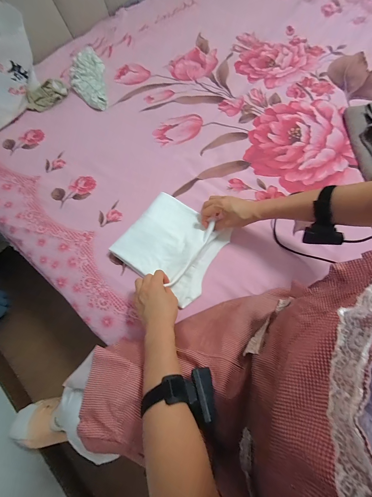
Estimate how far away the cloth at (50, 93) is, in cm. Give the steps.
Edge pixels: (27, 108), (65, 84)
Real size ≈ 15.7 cm
Size in pixels = √((65 − 27)² + (108 − 84)²) = 45 px
Focal length ≈ 230 px
Distance from the camera = focal length × real size / size in pixels = 230 × 15.7 / 45 = 80.2 cm
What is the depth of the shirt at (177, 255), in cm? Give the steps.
Edge pixels: (123, 234), (200, 295)
Real size ≈ 24.6 cm
Size in pixels = √((200 − 123)² + (295 − 234)²) = 98 px
Distance from the camera = focal length × real size / size in pixels = 230 × 24.6 / 98 = 57.7 cm
